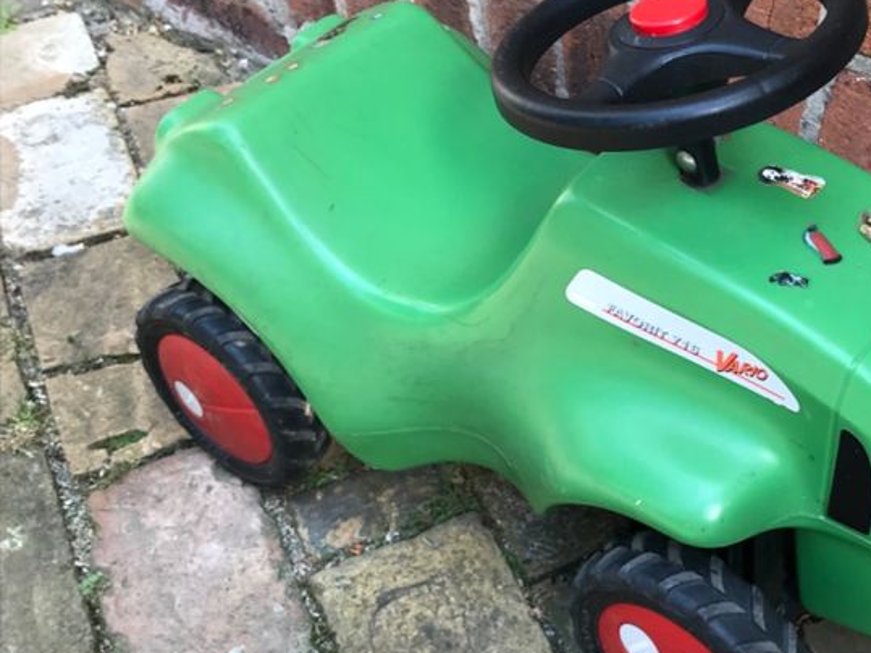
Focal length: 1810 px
In camera coordinates, the sticker on toy car at (676,335) has a depth of 87.4cm.
The estimated depth of the black steering wheel at (681,46) from the camera is 83.4cm.
Straight-line distance, the black steering wheel at (681,46) to the sticker on toy car at (676,335): 14.0cm.
The spot at (293,191) has a depth from the camera of 100.5cm.
A string stretched from the spot at (611,451) to the spot at (293,191) would measure 24.9cm.
Relative to the camera, the spot at (752,217) sits at a depth of 87.5cm.
The camera sees the spot at (611,451) at a depth of 89.0cm.
